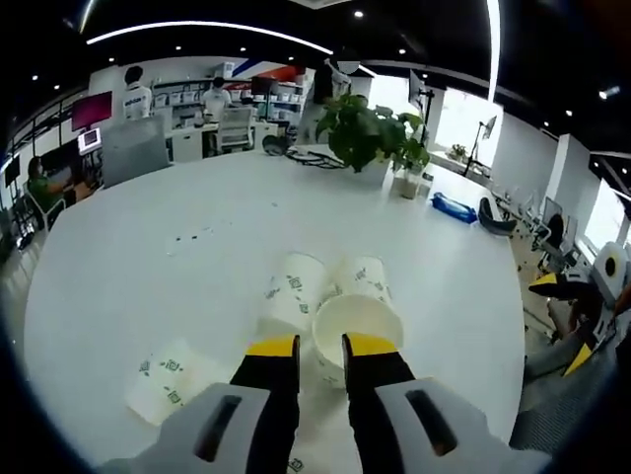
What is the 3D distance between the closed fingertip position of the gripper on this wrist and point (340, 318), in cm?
4.5

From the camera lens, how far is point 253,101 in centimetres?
388.7

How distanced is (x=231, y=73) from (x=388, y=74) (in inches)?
164.10

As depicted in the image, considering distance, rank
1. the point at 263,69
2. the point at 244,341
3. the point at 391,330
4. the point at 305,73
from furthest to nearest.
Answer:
the point at 305,73 → the point at 263,69 → the point at 244,341 → the point at 391,330

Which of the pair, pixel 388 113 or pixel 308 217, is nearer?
pixel 308 217

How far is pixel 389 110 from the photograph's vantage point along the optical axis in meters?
0.560

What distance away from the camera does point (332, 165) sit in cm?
82.7

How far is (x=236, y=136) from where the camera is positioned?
239.3cm

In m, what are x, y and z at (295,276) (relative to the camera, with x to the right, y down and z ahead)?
(-0.025, 0.042, 0.208)

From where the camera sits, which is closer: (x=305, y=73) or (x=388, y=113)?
(x=388, y=113)

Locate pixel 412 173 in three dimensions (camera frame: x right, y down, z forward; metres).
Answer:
(0.305, -0.207, 0.620)

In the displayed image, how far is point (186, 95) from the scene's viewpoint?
119.48 inches

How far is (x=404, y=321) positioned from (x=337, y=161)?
0.791m

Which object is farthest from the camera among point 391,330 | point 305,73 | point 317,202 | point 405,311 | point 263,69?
point 305,73

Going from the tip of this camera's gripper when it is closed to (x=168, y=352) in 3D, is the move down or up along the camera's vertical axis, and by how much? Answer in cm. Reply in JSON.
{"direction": "down", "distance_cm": 4.6}

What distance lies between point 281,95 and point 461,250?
5.707 meters

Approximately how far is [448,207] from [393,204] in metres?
0.204

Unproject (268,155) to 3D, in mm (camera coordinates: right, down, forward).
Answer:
(-238, -369, 889)

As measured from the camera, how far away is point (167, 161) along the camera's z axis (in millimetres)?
966

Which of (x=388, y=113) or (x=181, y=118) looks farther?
(x=181, y=118)

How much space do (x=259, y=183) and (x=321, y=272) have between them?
444 mm

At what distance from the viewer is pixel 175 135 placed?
1801mm

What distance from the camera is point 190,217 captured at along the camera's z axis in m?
0.384

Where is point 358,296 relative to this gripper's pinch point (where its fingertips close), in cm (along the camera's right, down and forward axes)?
(3.5, 0.1, 4.4)

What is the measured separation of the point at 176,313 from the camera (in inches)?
8.00

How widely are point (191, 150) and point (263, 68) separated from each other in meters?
4.120

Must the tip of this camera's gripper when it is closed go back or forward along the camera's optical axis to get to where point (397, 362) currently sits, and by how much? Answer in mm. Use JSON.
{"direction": "back", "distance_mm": 58}
